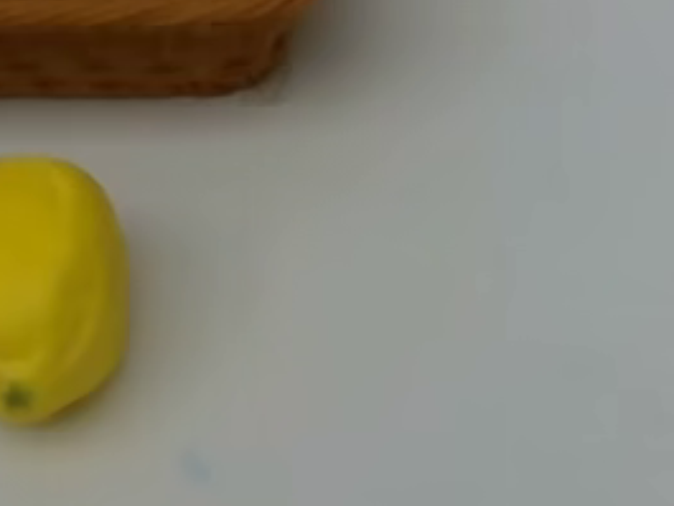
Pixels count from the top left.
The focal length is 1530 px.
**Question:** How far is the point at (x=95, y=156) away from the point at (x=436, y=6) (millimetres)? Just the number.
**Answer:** 138

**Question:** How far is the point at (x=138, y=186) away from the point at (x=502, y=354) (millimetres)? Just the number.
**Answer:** 137

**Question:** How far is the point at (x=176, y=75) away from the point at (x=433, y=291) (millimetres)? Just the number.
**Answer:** 121

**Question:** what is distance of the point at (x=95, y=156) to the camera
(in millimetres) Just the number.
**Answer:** 520

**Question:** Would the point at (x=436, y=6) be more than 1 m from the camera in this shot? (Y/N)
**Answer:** N

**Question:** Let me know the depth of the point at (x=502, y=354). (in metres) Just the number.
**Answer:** 0.46

